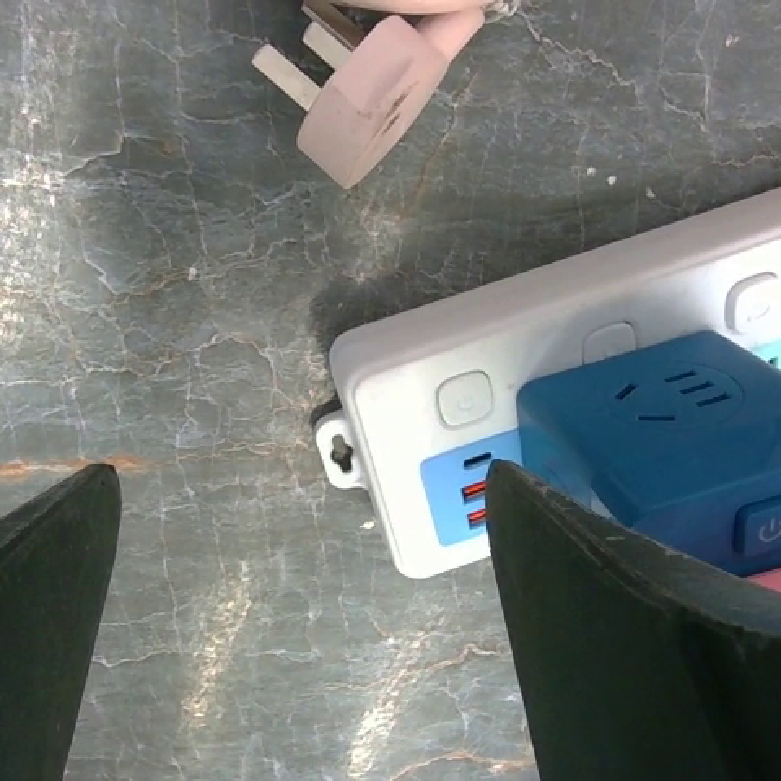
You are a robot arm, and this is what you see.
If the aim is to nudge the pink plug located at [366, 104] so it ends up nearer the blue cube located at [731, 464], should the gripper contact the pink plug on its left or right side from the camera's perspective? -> left
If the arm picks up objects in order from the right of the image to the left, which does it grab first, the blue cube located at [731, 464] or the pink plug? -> the blue cube
